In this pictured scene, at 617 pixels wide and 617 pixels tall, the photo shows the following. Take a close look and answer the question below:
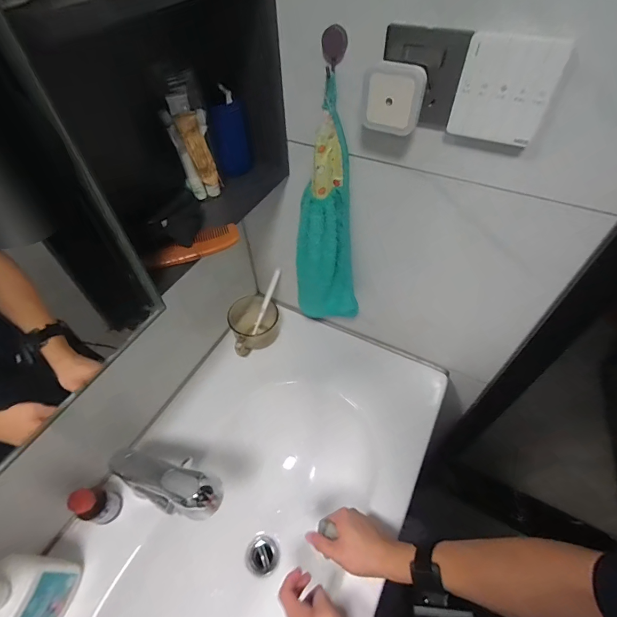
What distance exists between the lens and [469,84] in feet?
1.170

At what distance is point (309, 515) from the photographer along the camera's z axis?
71.3 cm

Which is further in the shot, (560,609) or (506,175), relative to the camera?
(506,175)

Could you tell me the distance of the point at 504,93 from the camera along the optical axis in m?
0.347

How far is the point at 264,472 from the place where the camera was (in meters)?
0.727

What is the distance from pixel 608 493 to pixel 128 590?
5.439 ft

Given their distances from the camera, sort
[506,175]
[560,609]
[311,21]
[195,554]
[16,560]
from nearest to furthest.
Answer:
1. [560,609]
2. [506,175]
3. [16,560]
4. [311,21]
5. [195,554]

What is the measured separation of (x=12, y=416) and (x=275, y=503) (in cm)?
49.8

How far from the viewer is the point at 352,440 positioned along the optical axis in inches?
27.40

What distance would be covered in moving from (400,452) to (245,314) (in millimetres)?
445

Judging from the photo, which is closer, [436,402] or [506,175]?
[506,175]

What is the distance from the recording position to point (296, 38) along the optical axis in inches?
24.01

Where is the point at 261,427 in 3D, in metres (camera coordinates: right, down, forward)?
(-0.097, 0.247, 0.731)

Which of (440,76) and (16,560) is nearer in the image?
(440,76)

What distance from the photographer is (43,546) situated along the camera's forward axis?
0.540m

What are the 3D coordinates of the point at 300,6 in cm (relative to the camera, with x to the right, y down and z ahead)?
(-1.4, -50.2, 58.4)

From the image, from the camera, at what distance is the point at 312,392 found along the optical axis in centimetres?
72.7

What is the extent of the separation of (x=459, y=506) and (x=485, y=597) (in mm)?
1195

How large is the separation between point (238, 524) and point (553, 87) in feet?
2.673

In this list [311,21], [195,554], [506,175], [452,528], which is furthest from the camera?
[452,528]

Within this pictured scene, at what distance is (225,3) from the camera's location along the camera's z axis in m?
0.403

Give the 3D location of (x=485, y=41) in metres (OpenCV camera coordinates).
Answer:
(0.166, -0.251, 0.329)

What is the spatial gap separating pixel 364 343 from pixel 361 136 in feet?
1.406
